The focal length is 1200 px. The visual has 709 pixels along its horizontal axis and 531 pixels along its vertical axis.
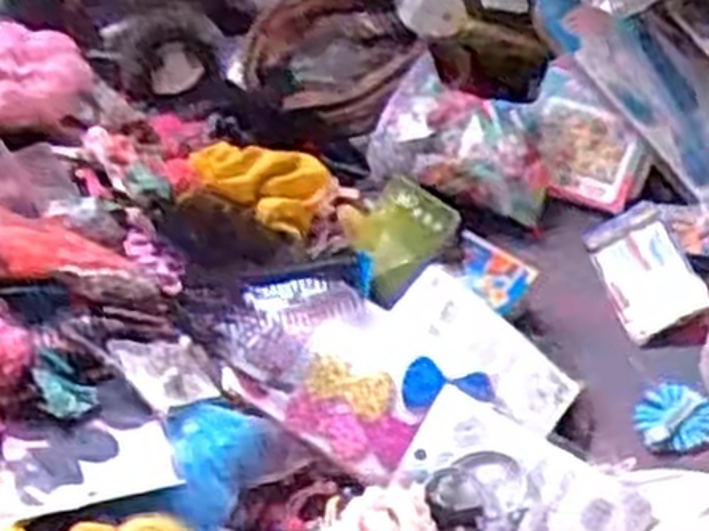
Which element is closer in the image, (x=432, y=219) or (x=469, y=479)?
(x=469, y=479)

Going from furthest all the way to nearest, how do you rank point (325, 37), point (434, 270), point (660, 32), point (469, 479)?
1. point (325, 37)
2. point (660, 32)
3. point (434, 270)
4. point (469, 479)

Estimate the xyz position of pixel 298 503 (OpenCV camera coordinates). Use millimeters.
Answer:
(-35, 149, 749)

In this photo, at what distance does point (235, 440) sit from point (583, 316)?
0.28 metres

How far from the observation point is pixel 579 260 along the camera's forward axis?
879mm

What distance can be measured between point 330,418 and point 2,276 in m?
0.22

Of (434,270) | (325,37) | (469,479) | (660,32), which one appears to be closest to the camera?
(469,479)

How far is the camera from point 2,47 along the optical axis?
3.038 feet

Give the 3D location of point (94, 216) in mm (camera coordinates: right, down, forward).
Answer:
(-175, -33, 807)

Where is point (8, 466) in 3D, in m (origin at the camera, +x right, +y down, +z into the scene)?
(-0.195, 0.113, 0.667)

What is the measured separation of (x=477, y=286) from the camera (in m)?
0.80

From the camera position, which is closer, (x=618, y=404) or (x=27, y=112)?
(x=618, y=404)

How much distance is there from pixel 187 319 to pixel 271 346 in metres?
0.06

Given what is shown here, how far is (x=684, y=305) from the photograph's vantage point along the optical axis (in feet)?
2.71

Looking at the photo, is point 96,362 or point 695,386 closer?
point 96,362

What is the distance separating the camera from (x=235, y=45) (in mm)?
1014

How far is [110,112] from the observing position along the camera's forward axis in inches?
39.49

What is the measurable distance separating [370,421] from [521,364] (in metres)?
0.11

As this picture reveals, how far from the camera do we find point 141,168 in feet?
2.81

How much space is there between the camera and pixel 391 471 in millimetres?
728

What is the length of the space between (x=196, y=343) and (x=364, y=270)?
12.3 centimetres

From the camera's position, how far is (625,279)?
85.6 centimetres

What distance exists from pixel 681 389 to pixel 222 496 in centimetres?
31.1
